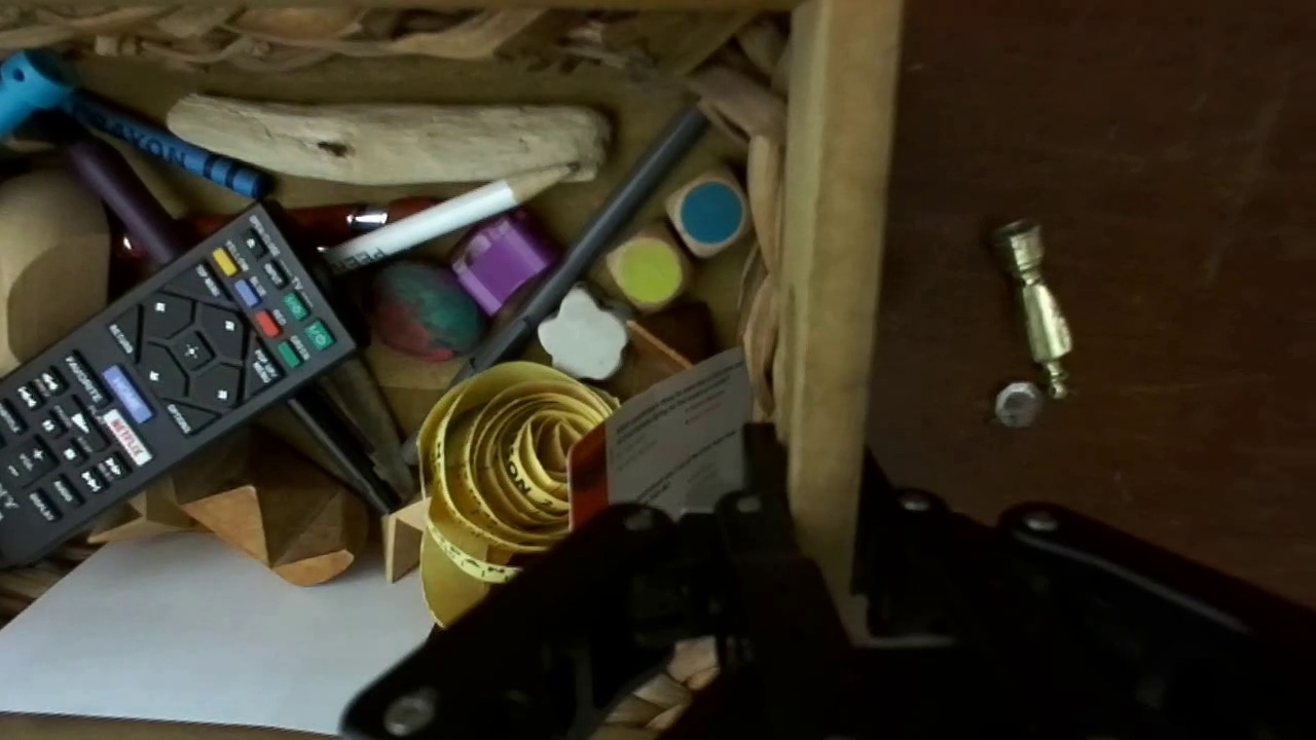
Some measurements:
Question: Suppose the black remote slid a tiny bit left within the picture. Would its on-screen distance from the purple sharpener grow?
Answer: yes

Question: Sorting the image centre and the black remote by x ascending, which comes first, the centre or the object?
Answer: the object

